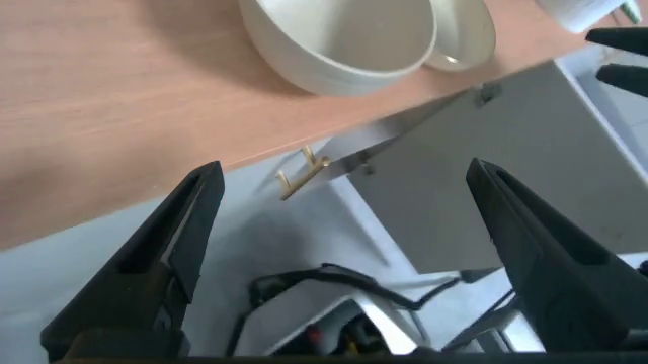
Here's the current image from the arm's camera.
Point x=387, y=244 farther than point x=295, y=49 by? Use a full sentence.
The depth gap between point x=295, y=49 and the farther point x=387, y=244 is 0.991 metres.
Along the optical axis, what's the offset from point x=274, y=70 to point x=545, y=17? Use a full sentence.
Relative to point x=274, y=70, point x=545, y=17 is further back by 0.231 metres.
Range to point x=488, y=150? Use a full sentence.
The distance between the camera and point x=488, y=150 comes out to 0.650 metres.
